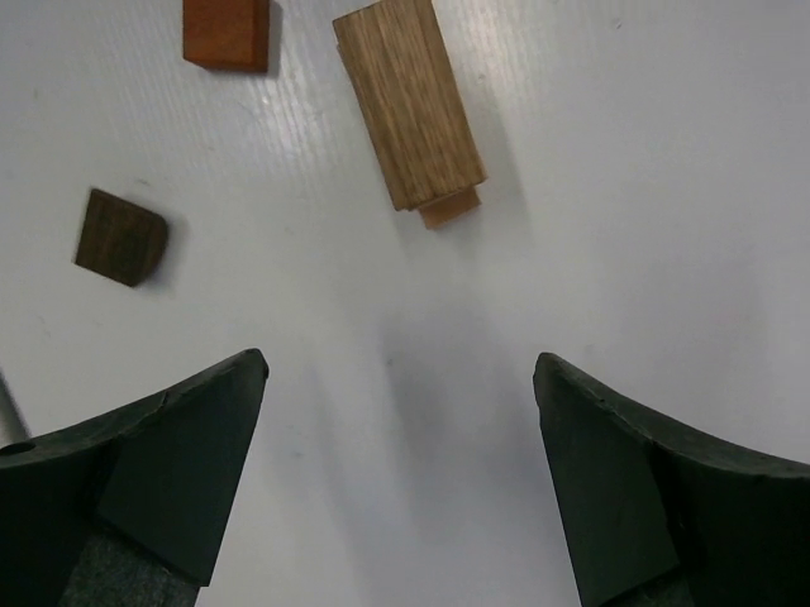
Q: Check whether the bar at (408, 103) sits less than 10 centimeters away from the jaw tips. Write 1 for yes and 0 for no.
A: 1
